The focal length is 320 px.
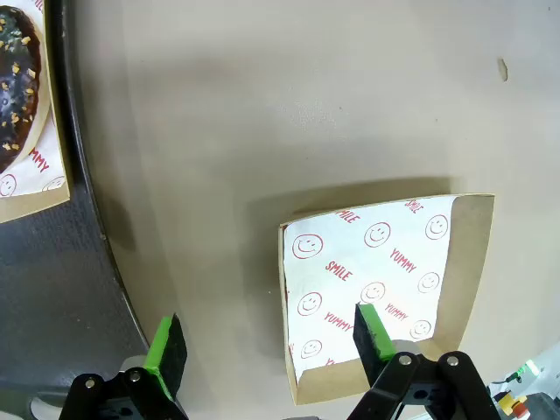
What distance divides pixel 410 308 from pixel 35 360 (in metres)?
0.31

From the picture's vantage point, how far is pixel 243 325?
199mm

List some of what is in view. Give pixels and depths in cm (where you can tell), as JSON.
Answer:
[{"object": "empty cardboard box", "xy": [468, 262], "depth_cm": 18.7}, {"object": "chocolate donut", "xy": [15, 79]}, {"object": "dark tray", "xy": [52, 289], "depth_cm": 16.8}, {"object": "beige bench", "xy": [262, 105], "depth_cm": 15.3}]

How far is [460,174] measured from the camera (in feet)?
0.60

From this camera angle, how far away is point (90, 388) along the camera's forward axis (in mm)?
79

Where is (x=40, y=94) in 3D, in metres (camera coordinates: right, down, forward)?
(-0.106, -0.053, 0.105)

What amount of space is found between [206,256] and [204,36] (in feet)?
0.39

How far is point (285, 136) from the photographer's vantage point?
16.0 cm

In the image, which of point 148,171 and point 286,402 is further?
point 286,402

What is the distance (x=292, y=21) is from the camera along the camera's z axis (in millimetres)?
139

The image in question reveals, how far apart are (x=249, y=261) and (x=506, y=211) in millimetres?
194

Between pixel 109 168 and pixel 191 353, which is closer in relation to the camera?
pixel 109 168

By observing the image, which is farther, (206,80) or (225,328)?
(225,328)

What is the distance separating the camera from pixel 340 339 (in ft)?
0.70

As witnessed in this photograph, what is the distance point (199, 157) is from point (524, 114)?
22.5 centimetres

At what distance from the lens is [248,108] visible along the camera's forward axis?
153 mm

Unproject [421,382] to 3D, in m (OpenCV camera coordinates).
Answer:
(0.045, 0.054, 0.084)

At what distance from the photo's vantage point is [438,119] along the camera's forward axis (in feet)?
0.55
